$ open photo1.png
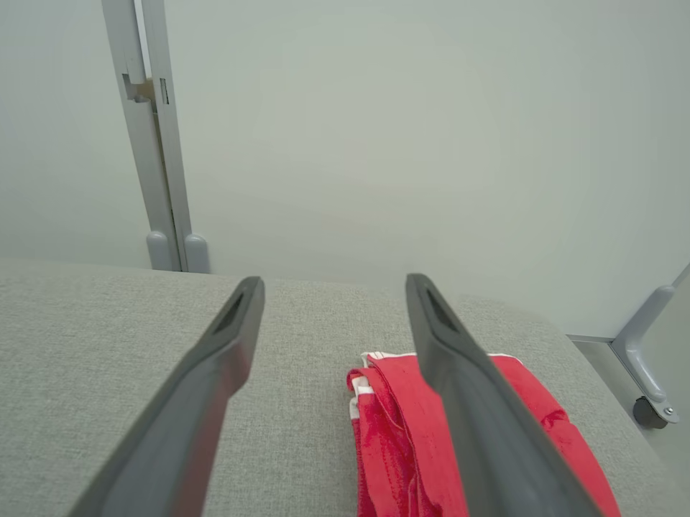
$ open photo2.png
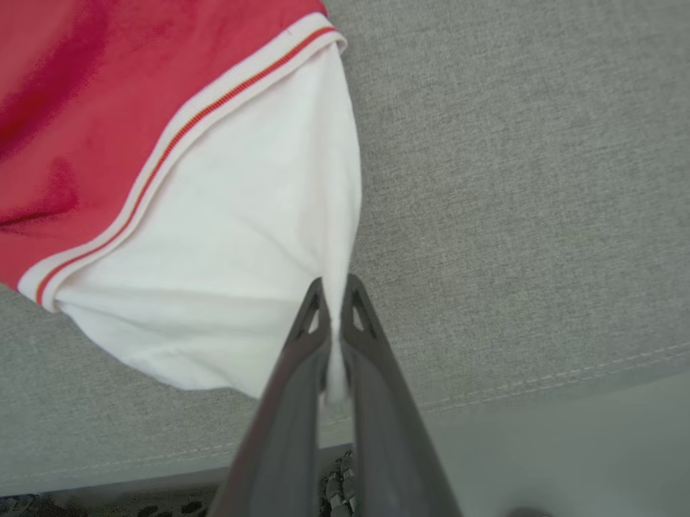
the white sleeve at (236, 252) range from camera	13 centimetres
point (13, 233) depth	14 centimetres
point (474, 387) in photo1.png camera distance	7 centimetres
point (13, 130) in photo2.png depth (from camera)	14 centimetres
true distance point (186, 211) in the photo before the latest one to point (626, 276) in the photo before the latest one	85 centimetres
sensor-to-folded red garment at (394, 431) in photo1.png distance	20 centimetres
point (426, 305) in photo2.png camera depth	15 centimetres
